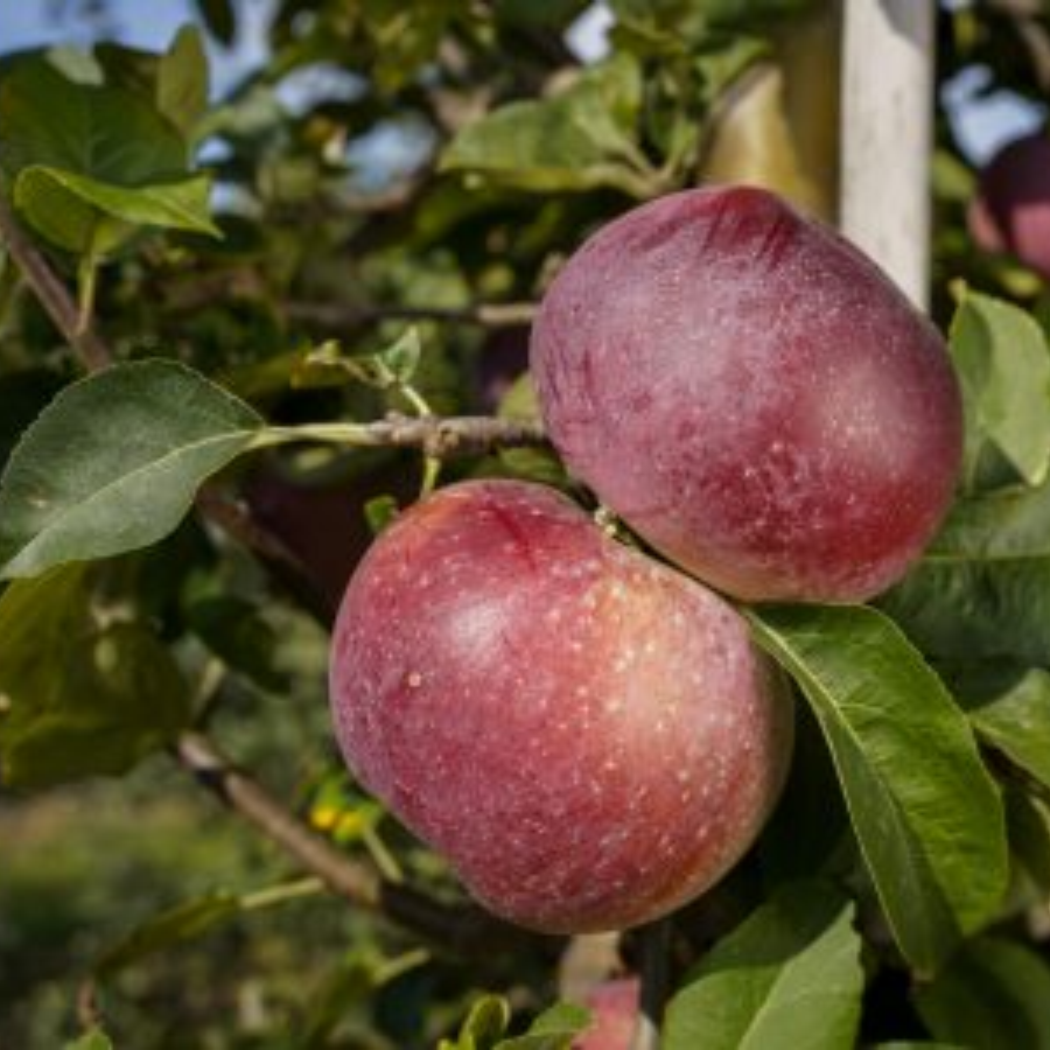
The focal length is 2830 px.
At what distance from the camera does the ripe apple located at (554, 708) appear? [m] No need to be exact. 0.47 m
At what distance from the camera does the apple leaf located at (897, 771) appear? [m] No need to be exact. 0.48 m
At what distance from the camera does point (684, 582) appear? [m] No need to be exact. 0.49 m
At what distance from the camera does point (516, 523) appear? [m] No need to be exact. 0.48 m
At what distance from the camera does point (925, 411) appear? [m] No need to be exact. 0.48 m
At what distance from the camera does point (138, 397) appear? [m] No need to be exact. 0.48 m
